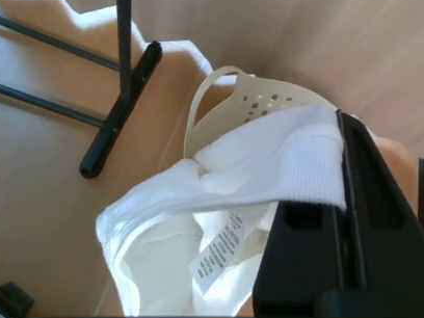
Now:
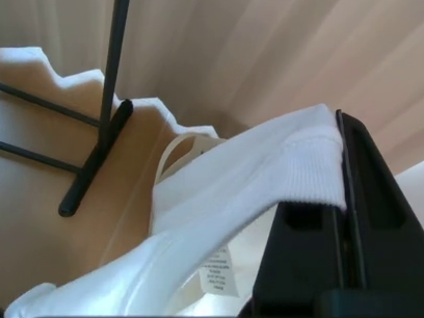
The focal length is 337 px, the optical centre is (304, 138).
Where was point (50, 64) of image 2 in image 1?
[65, 0]
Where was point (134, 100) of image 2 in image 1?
[163, 42]
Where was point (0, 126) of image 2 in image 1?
[10, 70]
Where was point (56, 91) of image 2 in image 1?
[74, 31]
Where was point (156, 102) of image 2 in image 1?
[188, 45]
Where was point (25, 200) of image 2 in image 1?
[41, 157]
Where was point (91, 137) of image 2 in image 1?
[115, 85]
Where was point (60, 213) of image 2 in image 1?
[82, 174]
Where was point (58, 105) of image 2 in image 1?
[76, 47]
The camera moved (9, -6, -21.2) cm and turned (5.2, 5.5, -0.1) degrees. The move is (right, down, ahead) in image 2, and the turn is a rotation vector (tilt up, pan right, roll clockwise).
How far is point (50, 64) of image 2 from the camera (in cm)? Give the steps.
Match in image 1: (65, 0)
Lens distortion: too large to triangulate
Depth ~ 107.8 cm
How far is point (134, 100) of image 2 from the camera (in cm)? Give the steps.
Match in image 1: (163, 42)
Lens distortion: small
With the camera's turn undone = (163, 42) rotated by (-5.2, -5.5, 0.1) degrees = (127, 70)
Parallax in y = 70 - 100 = -30 px
Pixels from centre = 70 - 138 = -68 px
Depth = (focal length * move down - pixels from centre * move ahead) / parallax = (337 * (-6) - (-68) * (-21.2)) / (-30) = (-2022 - 1441.6) / (-30) = -3463.6 / (-30) = 115.5 cm
